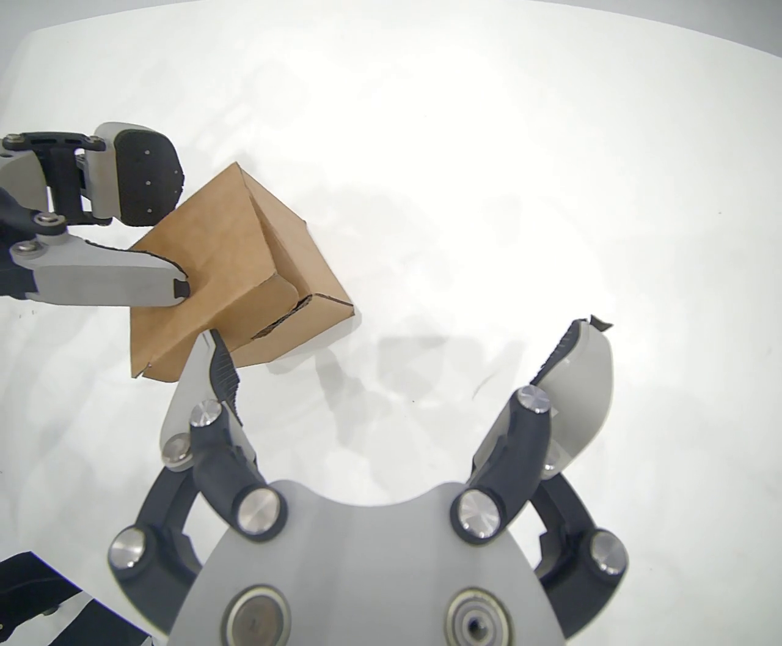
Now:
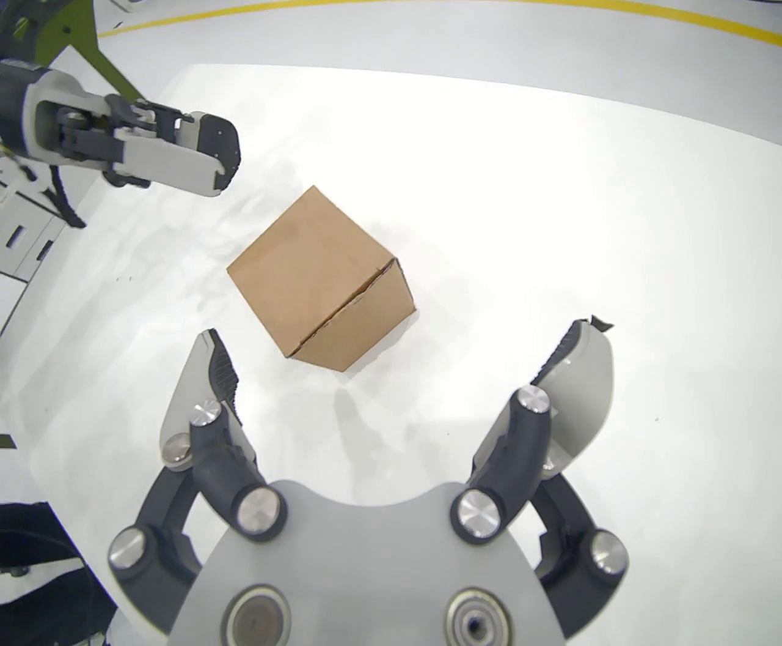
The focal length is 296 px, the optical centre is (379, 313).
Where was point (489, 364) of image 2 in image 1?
[441, 326]
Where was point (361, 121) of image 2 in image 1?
[244, 64]
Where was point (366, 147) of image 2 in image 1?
[257, 97]
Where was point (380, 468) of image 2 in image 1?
[356, 449]
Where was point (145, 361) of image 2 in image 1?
[81, 401]
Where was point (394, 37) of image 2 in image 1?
out of view
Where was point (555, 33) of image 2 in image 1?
out of view
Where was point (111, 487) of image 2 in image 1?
[97, 532]
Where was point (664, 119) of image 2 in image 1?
[585, 17]
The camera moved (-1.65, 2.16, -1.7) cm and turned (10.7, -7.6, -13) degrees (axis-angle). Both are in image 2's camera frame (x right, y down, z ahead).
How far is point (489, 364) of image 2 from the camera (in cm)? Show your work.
In image 1: (441, 326)
Lens distortion: small
Without the rotation = (441, 326) rotated by (-10.7, 7.6, 13) degrees = (474, 403)
Parallax in y = 403 - 364 = 39 px
Pixels from centre = 403 - 313 = 90 px
Depth = (focal length * move down - pixels from centre * move ahead) / parallax = (296 * 2.16 - 90 * (-1.7)) / 39 = (639.36 - (-153)) / 39 = 792.36 / 39 = 20.3 cm
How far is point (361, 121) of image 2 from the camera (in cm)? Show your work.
In image 1: (244, 64)
Lens distortion: too large to triangulate
Estimated depth ~ 31.1 cm
